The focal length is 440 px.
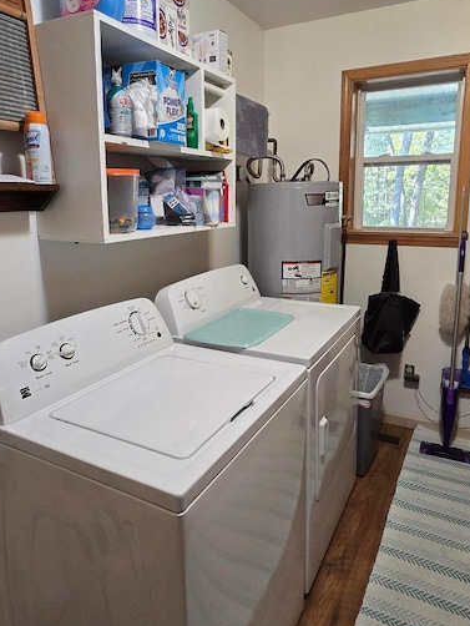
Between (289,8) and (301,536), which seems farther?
(289,8)

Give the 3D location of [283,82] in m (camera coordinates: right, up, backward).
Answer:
(0.31, 1.47, -2.65)

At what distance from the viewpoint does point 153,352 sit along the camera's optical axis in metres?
1.49

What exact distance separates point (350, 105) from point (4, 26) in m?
1.94

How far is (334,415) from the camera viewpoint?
1.71 metres

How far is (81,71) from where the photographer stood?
117cm

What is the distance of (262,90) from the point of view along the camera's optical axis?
269 centimetres

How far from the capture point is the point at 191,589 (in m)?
0.88

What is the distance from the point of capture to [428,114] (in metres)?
2.45

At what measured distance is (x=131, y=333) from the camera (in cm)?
143

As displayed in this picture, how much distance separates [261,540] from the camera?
118 centimetres

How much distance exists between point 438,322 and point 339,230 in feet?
2.66

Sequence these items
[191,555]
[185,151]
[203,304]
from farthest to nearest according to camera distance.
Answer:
[203,304]
[185,151]
[191,555]

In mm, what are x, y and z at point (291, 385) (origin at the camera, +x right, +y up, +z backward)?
(161, -200, -1272)

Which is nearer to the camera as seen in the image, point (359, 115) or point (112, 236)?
point (112, 236)

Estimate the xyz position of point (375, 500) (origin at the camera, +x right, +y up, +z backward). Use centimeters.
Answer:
(68, -89, -219)

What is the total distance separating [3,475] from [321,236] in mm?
1751

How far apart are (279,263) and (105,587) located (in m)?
1.64

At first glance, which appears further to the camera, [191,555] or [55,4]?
[55,4]

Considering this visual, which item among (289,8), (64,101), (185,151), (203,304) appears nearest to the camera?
(64,101)

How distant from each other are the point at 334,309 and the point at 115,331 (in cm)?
102

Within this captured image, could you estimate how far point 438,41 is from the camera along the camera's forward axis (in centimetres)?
222

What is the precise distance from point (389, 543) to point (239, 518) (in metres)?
1.20
